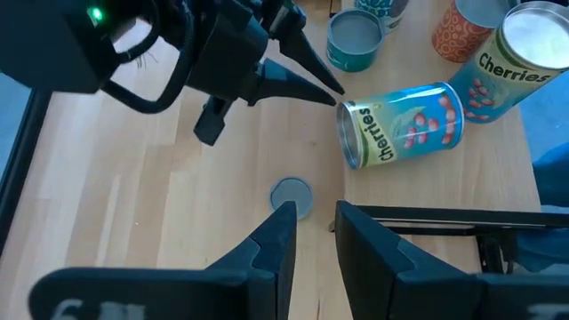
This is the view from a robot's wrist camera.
Q1. How do I reposition the tool tip sideways and up or down so it's aimed at the small can @ (402,124), in cm?
A1. 9.1 cm to the right / 0.0 cm up

Q2. Tell me whether the jaws would still fall short of the small can @ (402,124) once pushed 35 cm along their axis.
A2. No

Q3. how much sideways and how much vertical for the gripper to target the low grey-topped can @ (356,31)
Report lengths in cm.
A3. 7.0 cm to the right / 8.5 cm up

